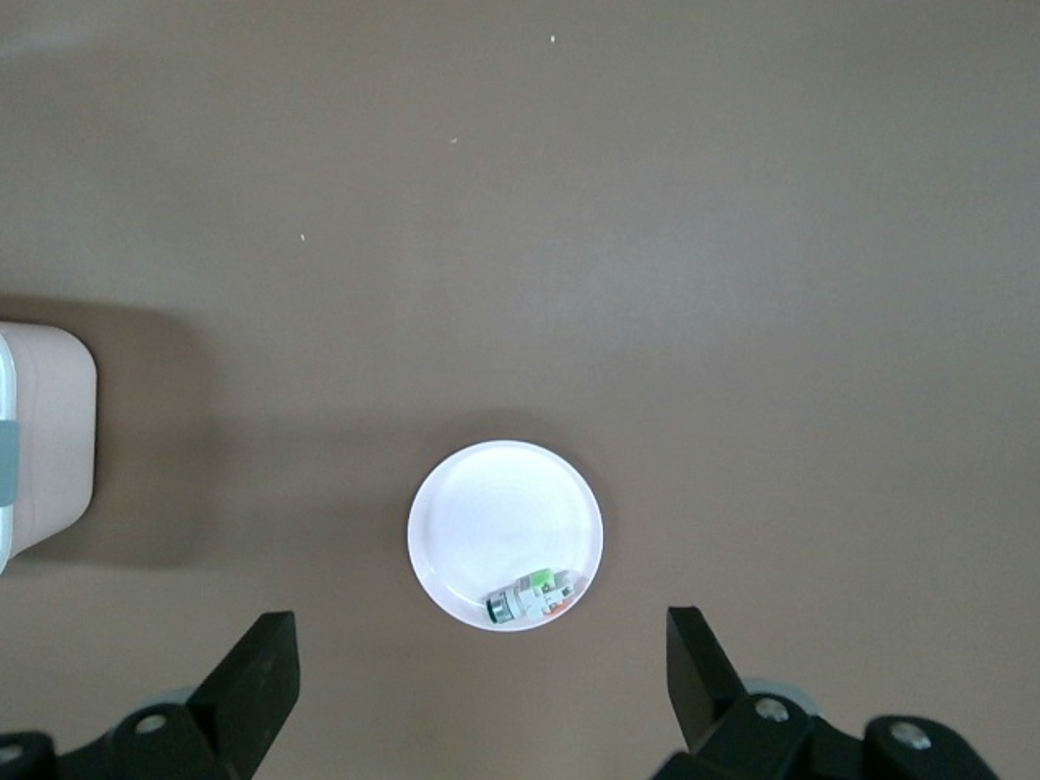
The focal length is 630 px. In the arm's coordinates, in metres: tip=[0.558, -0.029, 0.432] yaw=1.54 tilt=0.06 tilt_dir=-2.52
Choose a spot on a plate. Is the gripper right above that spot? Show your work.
Plate: pixel (504, 512)
Spot straight below the gripper: (524, 423)
Error right in the image: about -0.020 m
Error up in the image: about -0.086 m
Image right, in the arm's axes = (cos(yaw), sin(yaw)) = (cos(1.54), sin(1.54)) = (0.031, 1.000)
Image up, in the arm's axes = (-sin(yaw), cos(yaw)) = (-1.000, 0.031)
Move = error right * image right + error up * image up = -0.020 * (0.031, 1.000) + (-0.086) * (-1.000, 0.031) = (0.085, -0.023) m
Target = tip + move = (0.558, -0.029) + (0.085, -0.023) = (0.643, -0.052) m
Distance to move = sqrt(0.085^2 + (-0.023)^2) = 0.088 m
Lined up (within 0.02 m)? 0.088 >= 0.02, so no
